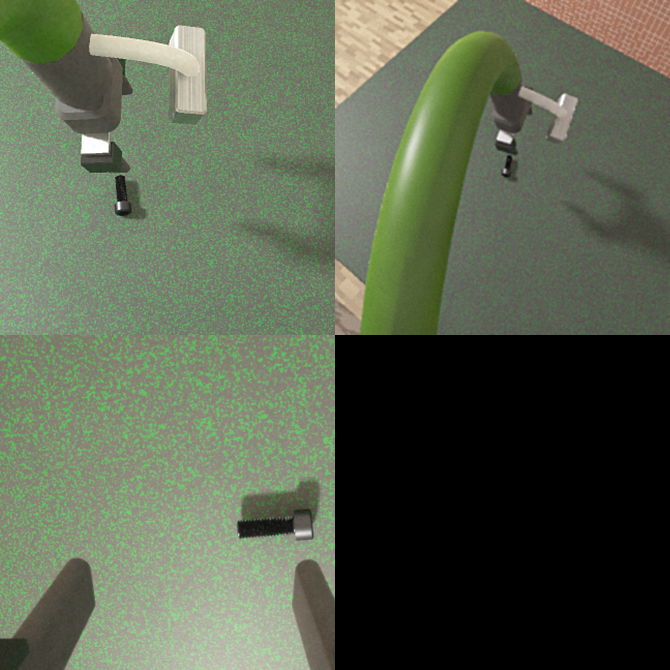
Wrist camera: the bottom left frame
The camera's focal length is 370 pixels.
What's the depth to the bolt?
224 millimetres

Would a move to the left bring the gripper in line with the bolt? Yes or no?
no

